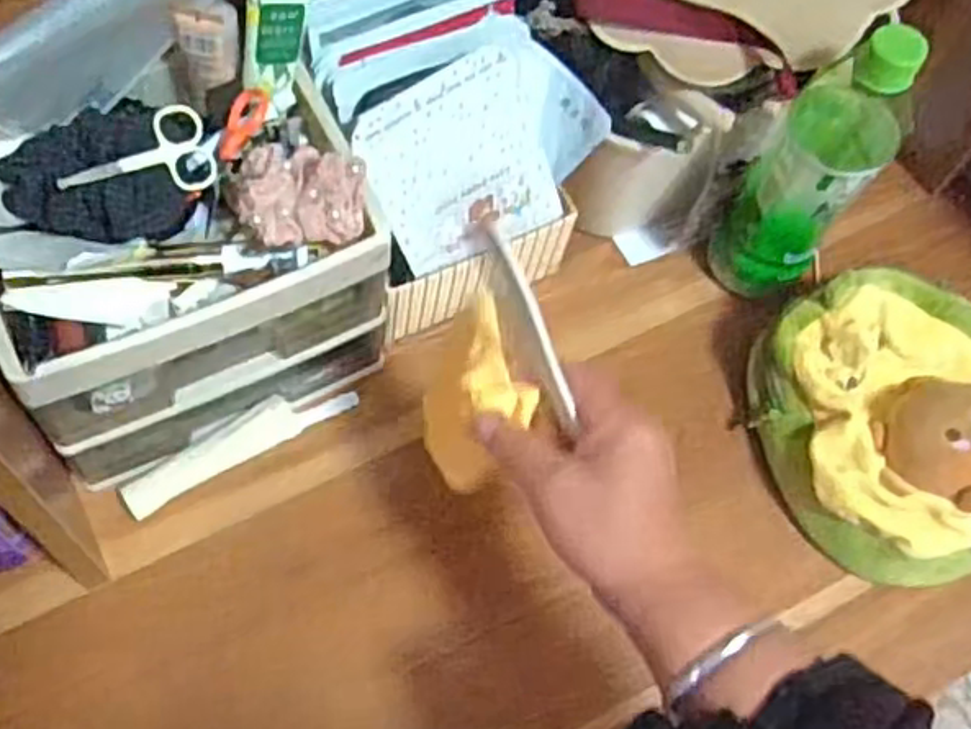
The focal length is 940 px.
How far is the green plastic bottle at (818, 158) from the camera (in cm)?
58.2
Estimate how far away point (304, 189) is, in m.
0.474
